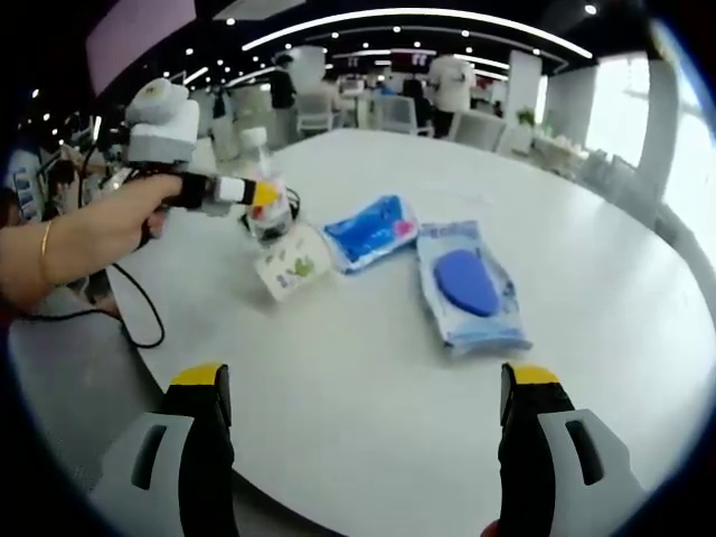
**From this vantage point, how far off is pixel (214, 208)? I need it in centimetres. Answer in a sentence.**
The estimated depth of pixel (214, 208) from the camera is 18.9 cm.

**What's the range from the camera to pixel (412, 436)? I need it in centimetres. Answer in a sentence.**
Pixel (412, 436) sits 15.2 cm from the camera.

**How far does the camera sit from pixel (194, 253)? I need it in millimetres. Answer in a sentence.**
The range from the camera to pixel (194, 253) is 332 mm.

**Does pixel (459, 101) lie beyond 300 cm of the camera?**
nope

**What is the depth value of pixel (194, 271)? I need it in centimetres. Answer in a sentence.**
The camera sees pixel (194, 271) at a depth of 29.8 cm.

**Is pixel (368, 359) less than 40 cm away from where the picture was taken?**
yep

